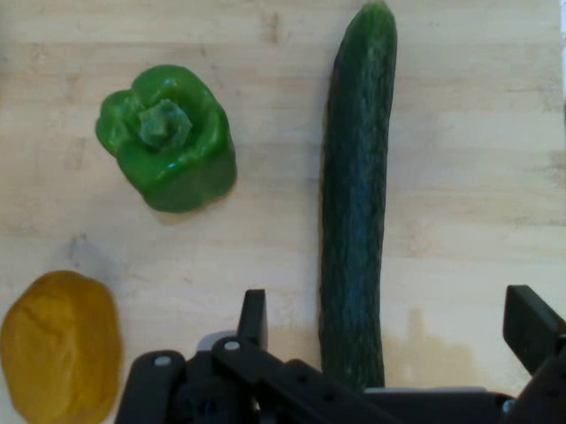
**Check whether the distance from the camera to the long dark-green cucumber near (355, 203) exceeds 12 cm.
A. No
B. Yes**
B. Yes

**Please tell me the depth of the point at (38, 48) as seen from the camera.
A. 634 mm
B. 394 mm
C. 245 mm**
B. 394 mm

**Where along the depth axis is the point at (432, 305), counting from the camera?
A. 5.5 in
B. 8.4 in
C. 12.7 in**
C. 12.7 in

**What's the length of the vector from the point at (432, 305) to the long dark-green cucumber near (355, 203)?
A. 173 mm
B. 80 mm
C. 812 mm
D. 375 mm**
B. 80 mm

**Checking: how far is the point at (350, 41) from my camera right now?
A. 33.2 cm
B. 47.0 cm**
A. 33.2 cm

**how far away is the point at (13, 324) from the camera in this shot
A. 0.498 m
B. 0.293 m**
B. 0.293 m

